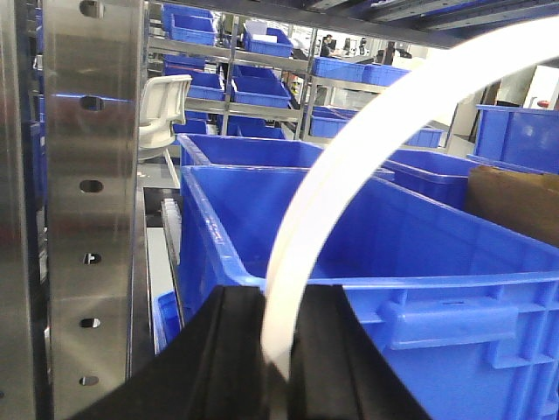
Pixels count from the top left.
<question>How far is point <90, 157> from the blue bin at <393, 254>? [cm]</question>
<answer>It comes to 49.0 centimeters.</answer>
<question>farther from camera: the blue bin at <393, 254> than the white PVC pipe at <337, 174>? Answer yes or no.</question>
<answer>Yes.</answer>
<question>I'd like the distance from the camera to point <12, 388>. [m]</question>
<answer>Around 0.305 meters.</answer>
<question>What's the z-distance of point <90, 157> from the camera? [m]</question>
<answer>About 0.267 meters from the camera.</answer>
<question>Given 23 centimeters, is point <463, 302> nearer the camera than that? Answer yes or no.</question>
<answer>No.</answer>
